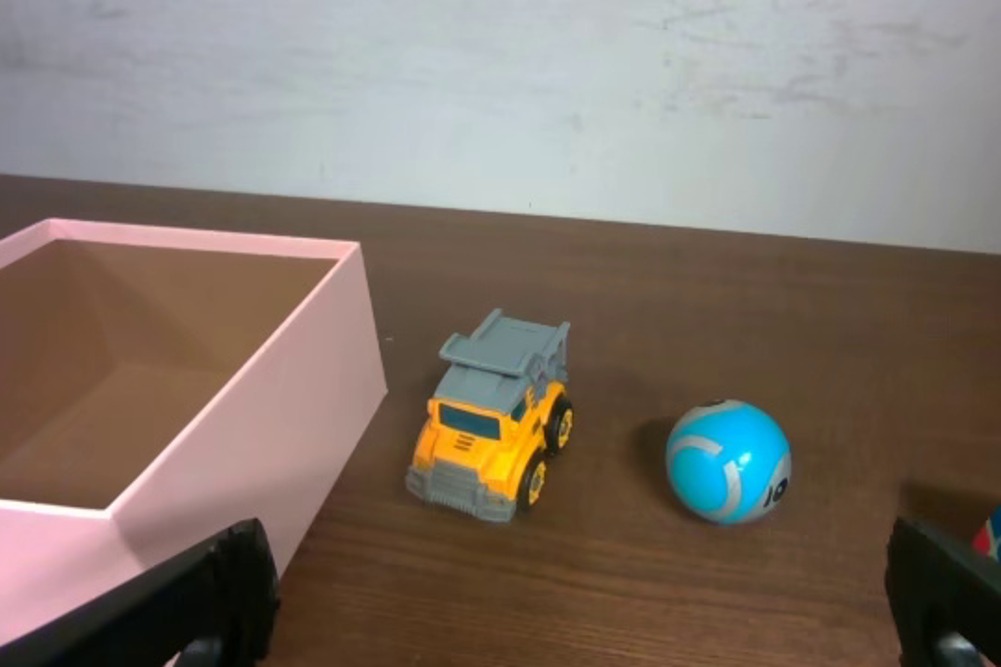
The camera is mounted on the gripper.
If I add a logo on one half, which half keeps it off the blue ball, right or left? left
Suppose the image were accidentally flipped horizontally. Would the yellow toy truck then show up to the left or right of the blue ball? right
